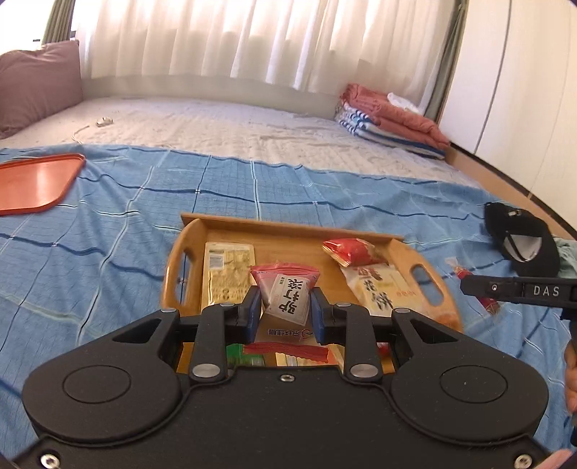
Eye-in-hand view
Is distance camera to the small red-and-white snack packet at (287, 294) smaller than 20cm? Answer yes or no. Answer: Yes.
What is the distance between the camera and the surface at (320, 375) in centimetres? Answer: 6.0
Say the depth of the surface at (197, 34). Measure in centimetres. Answer: 107.9
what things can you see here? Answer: there's a black gripper, a wooden tray with packets in it, a bed with a blue cover, a pillow, a reddish tray, folded towels or blankets, and curtains.
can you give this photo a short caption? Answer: gripper holding a packet over a bed
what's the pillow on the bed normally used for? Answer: it's for resting your head on while you sleep or lounge.
What distance separates the surface at (431, 59) from the camera in centimetres? Answer: 131.5
